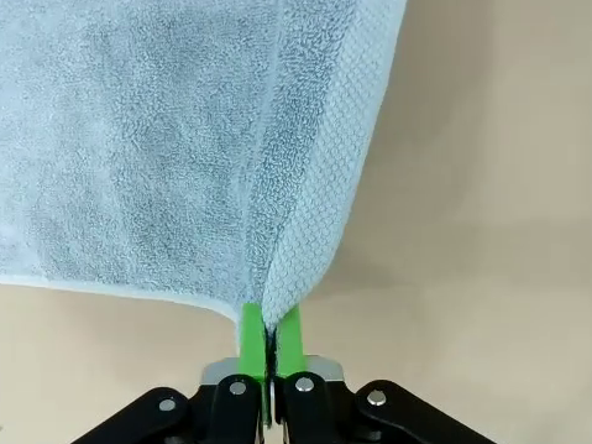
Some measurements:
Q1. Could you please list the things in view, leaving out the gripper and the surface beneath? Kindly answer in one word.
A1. Towel

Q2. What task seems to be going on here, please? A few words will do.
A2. Possibly folding or moving cloth

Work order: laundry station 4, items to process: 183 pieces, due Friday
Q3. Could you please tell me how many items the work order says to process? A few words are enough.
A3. 183 pieces

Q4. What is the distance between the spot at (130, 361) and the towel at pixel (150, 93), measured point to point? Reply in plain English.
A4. The actual distance between the spot at (130, 361) and the towel at pixel (150, 93) is close to 16.4 cm.

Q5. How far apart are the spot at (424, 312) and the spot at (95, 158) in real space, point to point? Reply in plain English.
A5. The actual distance between the spot at (424, 312) and the spot at (95, 158) is close to 19.2 cm.

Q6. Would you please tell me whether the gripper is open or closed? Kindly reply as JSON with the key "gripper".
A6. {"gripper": "closed"}

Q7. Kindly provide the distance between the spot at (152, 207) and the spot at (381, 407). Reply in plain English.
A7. In the real scene, the spot at (152, 207) and the spot at (381, 407) are separated by 16.9 cm, point to point.

